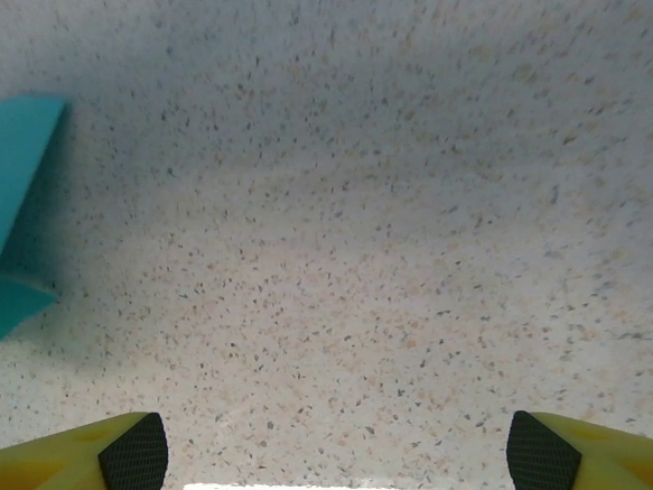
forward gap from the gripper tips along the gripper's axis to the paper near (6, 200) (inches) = 6
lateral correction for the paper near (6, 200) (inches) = left by 7
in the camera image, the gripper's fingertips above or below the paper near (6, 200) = below
